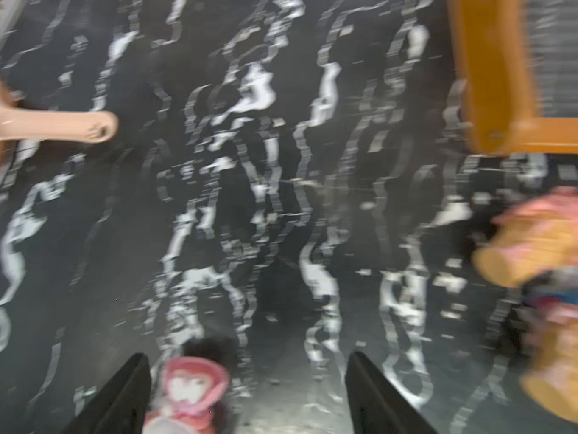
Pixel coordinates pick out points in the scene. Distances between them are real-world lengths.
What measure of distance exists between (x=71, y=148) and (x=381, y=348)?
26.0 centimetres

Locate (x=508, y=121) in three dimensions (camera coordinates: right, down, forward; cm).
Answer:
(12.8, -5.4, 18.7)

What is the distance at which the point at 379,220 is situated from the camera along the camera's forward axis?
0.205 metres

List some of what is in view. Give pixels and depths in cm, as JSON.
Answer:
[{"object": "desk", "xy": [248, 179], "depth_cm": 20.4}, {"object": "pink-and-white doll figurine", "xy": [189, 398], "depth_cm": 14.6}]

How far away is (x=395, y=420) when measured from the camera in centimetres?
7.3

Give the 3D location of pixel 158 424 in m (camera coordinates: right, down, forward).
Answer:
(-0.067, 0.099, 0.141)

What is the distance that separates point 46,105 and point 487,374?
0.361 metres

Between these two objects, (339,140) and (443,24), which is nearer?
(339,140)

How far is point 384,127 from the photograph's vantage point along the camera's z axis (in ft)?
0.711

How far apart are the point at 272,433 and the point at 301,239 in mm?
112

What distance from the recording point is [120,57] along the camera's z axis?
0.709 ft

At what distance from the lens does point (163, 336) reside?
0.182 m

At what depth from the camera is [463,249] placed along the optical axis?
20.5 centimetres

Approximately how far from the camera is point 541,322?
0.187m

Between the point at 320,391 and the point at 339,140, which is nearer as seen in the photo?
the point at 320,391

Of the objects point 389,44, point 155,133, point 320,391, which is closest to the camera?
point 320,391

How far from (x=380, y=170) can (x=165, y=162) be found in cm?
15.7

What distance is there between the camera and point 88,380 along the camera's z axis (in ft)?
0.569
